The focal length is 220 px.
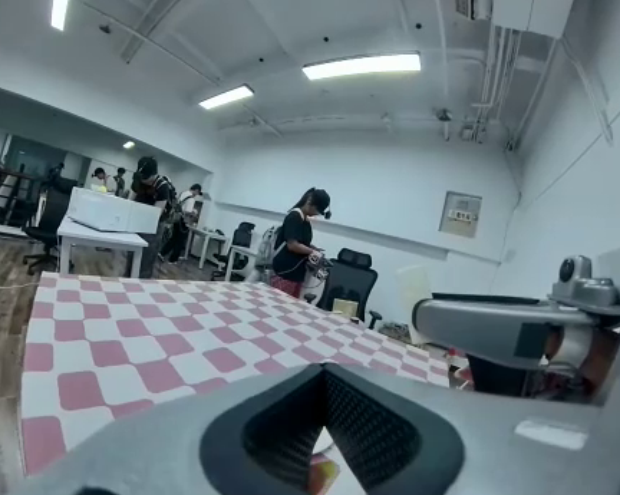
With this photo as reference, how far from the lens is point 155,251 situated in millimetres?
1830

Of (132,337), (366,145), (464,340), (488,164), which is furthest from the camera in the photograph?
(366,145)

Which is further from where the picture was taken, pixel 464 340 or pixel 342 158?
pixel 342 158

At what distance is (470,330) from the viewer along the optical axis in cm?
10.0

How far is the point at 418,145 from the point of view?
109.44 inches

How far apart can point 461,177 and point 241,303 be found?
9.896 feet

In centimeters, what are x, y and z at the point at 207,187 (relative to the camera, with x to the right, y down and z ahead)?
(-235.8, -140.8, 470.0)

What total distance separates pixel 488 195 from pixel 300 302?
2755mm

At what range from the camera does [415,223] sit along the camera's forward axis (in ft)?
8.79

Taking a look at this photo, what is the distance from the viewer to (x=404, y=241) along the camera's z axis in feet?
9.06

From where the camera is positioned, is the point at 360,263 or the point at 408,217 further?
the point at 408,217

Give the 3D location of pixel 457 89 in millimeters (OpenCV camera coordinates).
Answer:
(1688, -1877, 1939)

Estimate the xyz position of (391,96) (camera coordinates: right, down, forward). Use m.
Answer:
(1.074, -2.054, 2.528)

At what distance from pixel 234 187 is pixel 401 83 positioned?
11.692ft

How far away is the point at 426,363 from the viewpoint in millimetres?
615

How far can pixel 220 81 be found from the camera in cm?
310.0

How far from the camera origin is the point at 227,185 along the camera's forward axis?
456.2cm

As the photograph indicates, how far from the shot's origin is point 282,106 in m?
3.43

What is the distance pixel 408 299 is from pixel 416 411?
92 mm

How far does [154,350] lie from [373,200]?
3.04 meters

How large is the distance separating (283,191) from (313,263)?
2.42 meters

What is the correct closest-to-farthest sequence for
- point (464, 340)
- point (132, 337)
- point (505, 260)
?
point (464, 340) → point (132, 337) → point (505, 260)

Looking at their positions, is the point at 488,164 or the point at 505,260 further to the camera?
the point at 488,164
